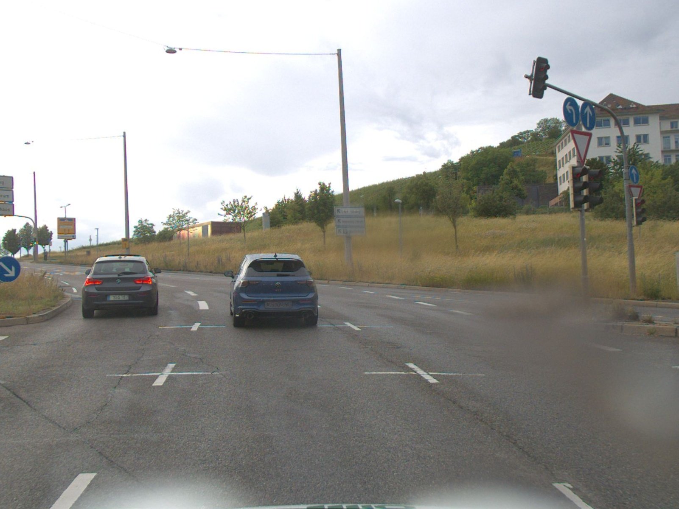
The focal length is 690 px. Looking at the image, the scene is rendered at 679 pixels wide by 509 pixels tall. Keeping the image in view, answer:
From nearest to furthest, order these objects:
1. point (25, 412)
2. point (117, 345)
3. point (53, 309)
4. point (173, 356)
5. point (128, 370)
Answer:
point (25, 412) < point (128, 370) < point (173, 356) < point (117, 345) < point (53, 309)

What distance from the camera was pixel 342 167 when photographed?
36.8m

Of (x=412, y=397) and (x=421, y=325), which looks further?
(x=421, y=325)

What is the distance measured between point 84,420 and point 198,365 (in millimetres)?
3033

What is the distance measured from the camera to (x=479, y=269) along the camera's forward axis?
29429 millimetres

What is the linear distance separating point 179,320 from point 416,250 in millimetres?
29612

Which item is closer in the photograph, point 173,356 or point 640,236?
point 173,356

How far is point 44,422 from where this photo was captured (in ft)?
21.1

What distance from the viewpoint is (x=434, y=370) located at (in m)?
8.94

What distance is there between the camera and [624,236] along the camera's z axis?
44169 millimetres

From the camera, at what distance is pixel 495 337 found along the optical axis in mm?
12350

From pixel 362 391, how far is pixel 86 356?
496cm

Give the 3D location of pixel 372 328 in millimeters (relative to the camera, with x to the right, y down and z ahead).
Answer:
(662, 1415, 13841)

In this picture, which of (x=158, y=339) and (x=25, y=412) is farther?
(x=158, y=339)

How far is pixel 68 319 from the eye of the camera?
1654 cm

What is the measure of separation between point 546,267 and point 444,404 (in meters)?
22.1

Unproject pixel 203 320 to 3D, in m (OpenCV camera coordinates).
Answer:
(-3.19, 1.46, 16.01)

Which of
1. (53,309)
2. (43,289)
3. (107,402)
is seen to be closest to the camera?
(107,402)

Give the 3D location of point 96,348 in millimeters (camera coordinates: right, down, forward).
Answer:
(-4007, 1485, 11232)

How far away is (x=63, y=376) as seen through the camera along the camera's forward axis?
347 inches

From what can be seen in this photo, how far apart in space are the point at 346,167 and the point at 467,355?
27.4 m

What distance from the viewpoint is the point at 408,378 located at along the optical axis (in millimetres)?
8376

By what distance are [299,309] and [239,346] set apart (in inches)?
80.9
